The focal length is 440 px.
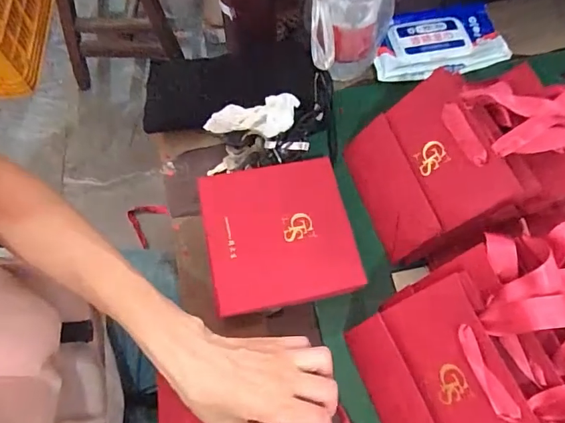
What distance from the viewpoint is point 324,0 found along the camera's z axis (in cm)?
41.2

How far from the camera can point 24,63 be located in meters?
1.086

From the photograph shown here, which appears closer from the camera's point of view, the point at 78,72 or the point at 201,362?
the point at 201,362

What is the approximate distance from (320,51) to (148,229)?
2.138 ft

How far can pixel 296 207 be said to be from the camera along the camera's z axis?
43.7 cm

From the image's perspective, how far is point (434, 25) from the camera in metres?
0.546

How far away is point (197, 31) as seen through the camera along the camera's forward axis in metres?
1.275

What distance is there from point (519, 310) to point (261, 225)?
9.05 inches

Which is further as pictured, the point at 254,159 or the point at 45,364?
the point at 254,159

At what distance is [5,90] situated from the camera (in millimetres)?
1085

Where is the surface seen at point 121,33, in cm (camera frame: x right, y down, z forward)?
(-36.5, -40.3, 100.1)

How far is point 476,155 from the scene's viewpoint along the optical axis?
14.99 inches

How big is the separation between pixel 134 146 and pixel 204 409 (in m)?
0.835

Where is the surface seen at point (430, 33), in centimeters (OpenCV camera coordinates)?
(18.1, -21.8, 54.0)

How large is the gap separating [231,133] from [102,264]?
203 mm

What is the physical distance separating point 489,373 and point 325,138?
10.96 inches

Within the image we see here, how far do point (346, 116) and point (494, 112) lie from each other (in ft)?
0.569

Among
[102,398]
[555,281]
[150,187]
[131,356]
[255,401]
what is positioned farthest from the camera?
[150,187]

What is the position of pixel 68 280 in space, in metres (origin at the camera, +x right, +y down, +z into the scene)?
(-0.173, 0.056, 0.358)

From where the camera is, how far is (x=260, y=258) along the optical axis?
420mm

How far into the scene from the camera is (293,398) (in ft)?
1.109

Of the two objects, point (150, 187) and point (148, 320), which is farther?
point (150, 187)

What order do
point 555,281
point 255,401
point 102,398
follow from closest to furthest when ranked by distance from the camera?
point 555,281 → point 255,401 → point 102,398
